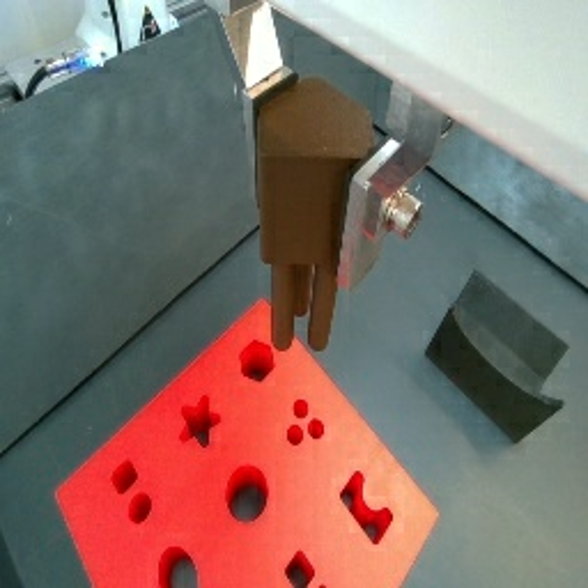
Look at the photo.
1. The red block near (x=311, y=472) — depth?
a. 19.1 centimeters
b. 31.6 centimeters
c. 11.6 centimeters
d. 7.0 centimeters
b.
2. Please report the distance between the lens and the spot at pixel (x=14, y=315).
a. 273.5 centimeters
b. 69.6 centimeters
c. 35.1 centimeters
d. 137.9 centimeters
c.
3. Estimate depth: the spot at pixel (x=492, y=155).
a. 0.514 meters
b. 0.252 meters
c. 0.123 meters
a.
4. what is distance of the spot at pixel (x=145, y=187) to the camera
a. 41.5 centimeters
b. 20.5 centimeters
a.
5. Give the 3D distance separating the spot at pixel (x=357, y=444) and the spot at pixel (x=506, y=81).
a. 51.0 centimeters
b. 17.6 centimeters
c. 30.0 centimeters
c.
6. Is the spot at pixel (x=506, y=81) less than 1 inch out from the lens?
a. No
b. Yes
a.
